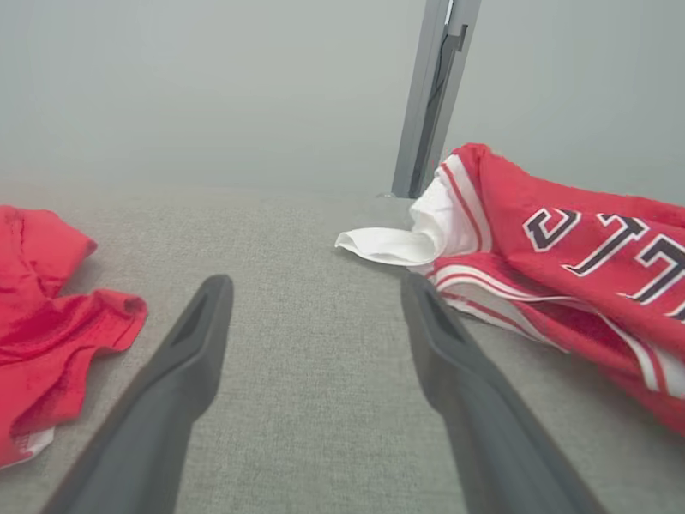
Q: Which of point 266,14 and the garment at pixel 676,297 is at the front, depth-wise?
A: the garment at pixel 676,297
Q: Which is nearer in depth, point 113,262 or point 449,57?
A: point 113,262
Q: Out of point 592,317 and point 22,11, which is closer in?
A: point 592,317
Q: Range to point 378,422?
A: approx. 201 mm
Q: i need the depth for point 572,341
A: approx. 226 mm
